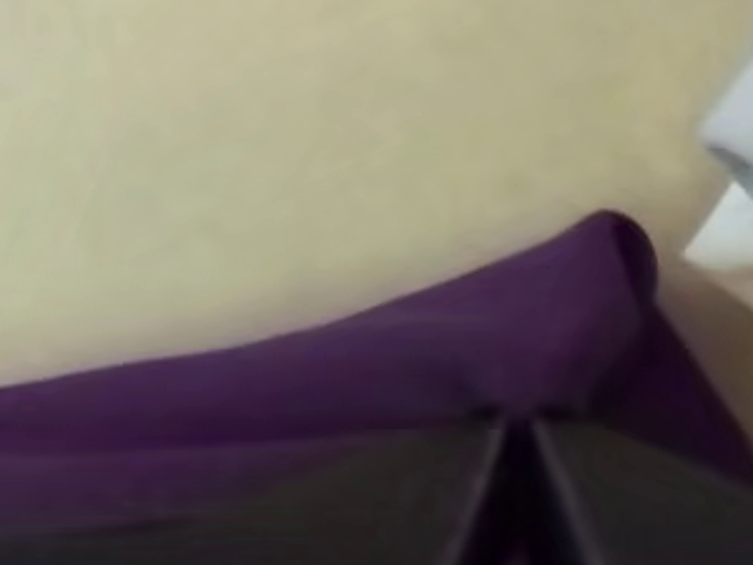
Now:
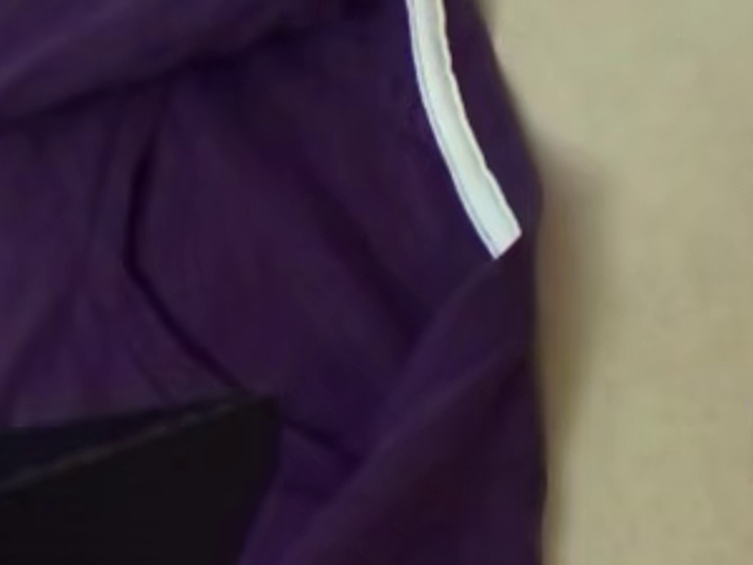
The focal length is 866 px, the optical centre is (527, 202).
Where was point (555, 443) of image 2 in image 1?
out of view
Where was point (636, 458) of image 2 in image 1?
out of view
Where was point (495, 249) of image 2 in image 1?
out of view
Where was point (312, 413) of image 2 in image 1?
out of view
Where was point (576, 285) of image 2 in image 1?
out of view
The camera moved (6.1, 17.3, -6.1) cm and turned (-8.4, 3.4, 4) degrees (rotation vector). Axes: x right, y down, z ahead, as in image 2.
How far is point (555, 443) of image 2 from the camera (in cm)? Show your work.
Match in image 1: out of view, so can't triangulate
Depth ≈ 19.2 cm
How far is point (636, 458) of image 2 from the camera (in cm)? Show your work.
Match in image 1: out of view, so can't triangulate
Depth ≈ 18.8 cm
